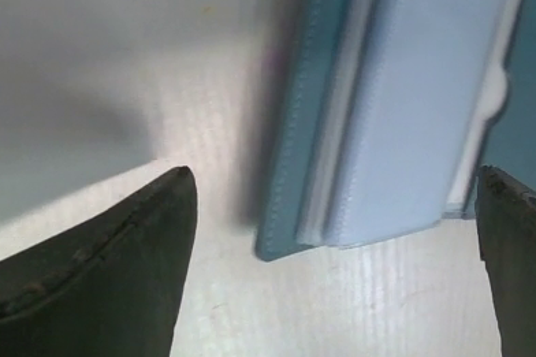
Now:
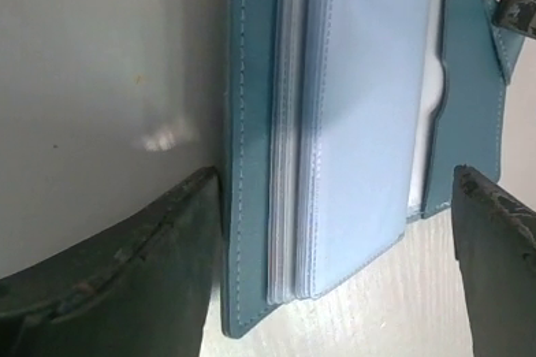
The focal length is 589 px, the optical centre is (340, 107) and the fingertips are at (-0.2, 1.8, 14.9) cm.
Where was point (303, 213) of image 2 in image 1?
[344, 171]
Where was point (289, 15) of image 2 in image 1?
out of view
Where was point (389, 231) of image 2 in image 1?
[423, 214]
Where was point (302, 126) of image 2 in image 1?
[357, 89]
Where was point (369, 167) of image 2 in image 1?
[409, 149]
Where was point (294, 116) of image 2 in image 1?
[346, 77]
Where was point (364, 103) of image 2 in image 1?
[415, 83]
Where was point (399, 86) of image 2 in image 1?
[453, 81]
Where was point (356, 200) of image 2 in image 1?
[390, 176]
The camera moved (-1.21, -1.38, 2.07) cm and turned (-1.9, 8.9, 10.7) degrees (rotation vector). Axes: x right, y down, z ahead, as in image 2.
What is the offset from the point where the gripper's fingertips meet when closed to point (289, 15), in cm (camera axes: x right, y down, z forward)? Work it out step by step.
Match in image 1: out of view, so can't triangulate
Estimated depth ≈ 14.1 cm
Right of the camera = (x − centre x) × depth ÷ focal length = (289 − 340) × 14.1 ÷ 589 = -1.2 cm
Down from the camera = (y − centre y) × depth ÷ focal length = (15 − 107) × 14.1 ÷ 589 = -2.2 cm
Offset = (right, down, depth) − fingertips = (-1.2, -2.2, 14.1) − (-0.2, 1.8, 14.9) = (-1.0, -4.0, -0.8) cm
Between the fingers? no
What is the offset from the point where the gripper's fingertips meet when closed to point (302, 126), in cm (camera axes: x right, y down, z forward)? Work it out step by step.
Match in image 1: (357, 89)
Lens distortion: small
With the camera's turn undone = (357, 89) rotated by (1.9, -8.9, -10.7) degrees = (260, 75)
Disparity in y = 75 − 126 = -51 px
Pixels from centre = 75 − 107 = -32 px
Depth = (focal length × move down − pixels from centre × move ahead) ÷ disparity = (589 × (-1.38) − (-32) × 2.07) ÷ (-51) = (-812.82 − (-66.24)) ÷ (-51) = -746.58 ÷ (-51) = 14.6 cm
Right of the camera = (x − centre x) × depth ÷ focal length = (302 − 340) × 14.6 ÷ 589 = -0.9 cm
Down from the camera = (y − centre y) × depth ÷ focal length = (126 − 107) × 14.6 ÷ 589 = 0.5 cm
Offset = (right, down, depth) − fingertips = (-0.9, 0.5, 14.6) − (-0.2, 1.8, 14.9) = (-0.7, -1.3, -0.3) cm
Between the fingers? maybe
